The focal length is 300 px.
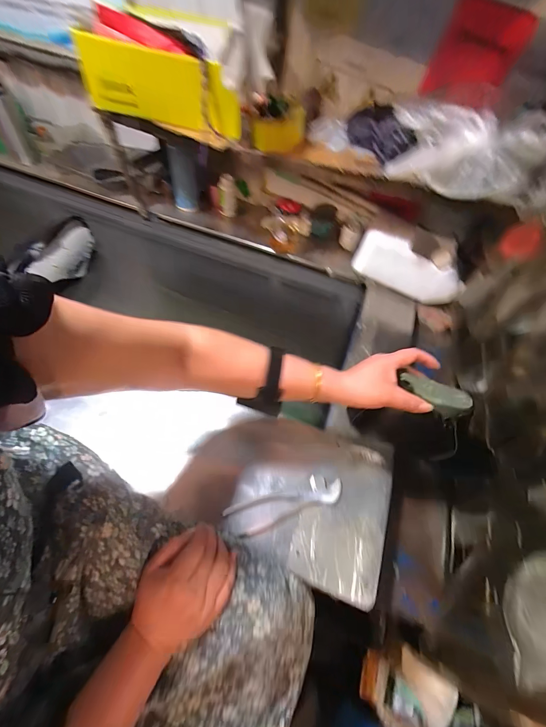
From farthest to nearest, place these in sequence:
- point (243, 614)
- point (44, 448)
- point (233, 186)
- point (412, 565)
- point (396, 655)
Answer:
point (233, 186), point (396, 655), point (412, 565), point (44, 448), point (243, 614)

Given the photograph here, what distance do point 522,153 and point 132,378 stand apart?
2.534ft

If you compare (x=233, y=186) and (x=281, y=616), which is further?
(x=233, y=186)

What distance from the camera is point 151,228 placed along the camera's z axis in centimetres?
91.7

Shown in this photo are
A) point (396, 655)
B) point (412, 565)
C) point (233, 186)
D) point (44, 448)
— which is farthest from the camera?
point (233, 186)

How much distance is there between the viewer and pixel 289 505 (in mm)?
476

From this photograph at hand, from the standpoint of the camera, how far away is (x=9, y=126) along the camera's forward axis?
3.049 ft

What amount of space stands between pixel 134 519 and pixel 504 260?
2.657 feet

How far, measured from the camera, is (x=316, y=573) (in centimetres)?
43.5

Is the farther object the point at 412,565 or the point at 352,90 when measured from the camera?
the point at 352,90

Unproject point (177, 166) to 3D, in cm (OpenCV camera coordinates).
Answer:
(-27.3, -56.6, 86.5)

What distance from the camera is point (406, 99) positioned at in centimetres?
71.3

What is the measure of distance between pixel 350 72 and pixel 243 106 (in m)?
0.31

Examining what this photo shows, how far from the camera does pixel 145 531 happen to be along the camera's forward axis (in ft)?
1.27

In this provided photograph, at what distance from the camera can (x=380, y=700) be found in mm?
645

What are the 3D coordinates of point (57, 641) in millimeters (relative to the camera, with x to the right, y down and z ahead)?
(-231, 298, 323)

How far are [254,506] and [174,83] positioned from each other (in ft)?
2.56

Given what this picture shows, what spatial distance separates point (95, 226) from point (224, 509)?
88.5cm

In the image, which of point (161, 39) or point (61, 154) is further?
point (61, 154)

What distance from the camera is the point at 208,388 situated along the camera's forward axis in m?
0.38

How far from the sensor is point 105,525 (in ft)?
1.23

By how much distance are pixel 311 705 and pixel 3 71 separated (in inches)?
81.45

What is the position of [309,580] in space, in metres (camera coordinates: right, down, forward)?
(0.052, 0.309, 0.430)
